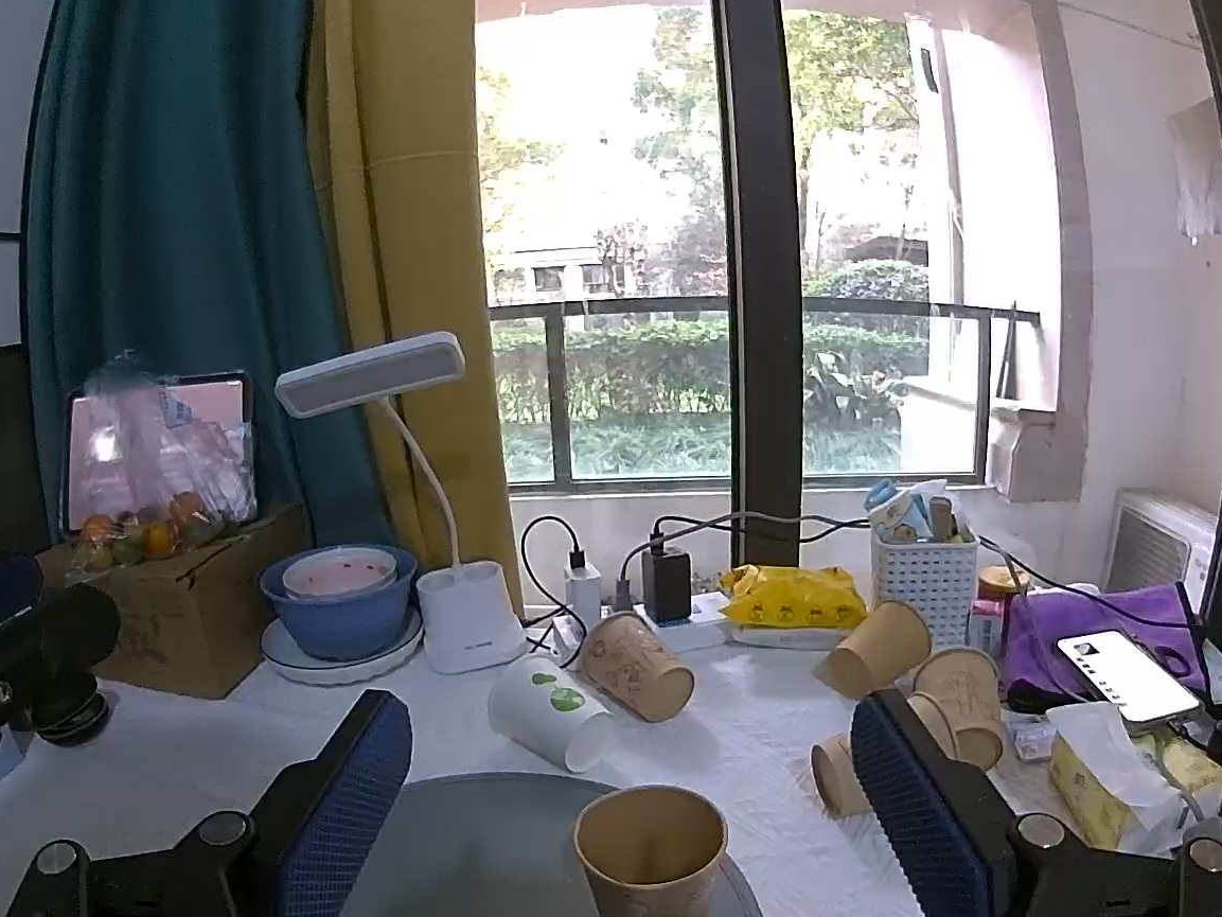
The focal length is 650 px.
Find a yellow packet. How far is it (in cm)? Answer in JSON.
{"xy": [766, 595], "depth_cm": 60.4}
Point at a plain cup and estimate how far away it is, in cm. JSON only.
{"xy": [649, 844], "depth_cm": 30.6}
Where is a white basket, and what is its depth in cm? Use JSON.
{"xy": [932, 576], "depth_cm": 55.1}
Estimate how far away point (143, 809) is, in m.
0.350
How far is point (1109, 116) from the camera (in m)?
1.555
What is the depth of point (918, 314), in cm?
208.8
